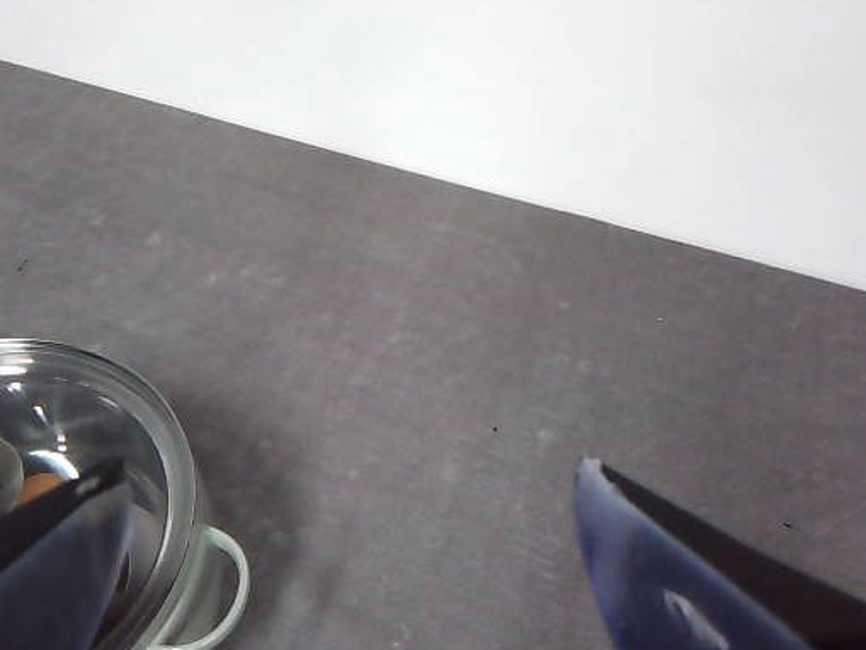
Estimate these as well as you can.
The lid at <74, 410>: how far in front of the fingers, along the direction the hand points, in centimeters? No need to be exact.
32 centimeters
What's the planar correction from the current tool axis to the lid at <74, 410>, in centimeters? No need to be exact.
18 centimeters left and 15 centimeters down
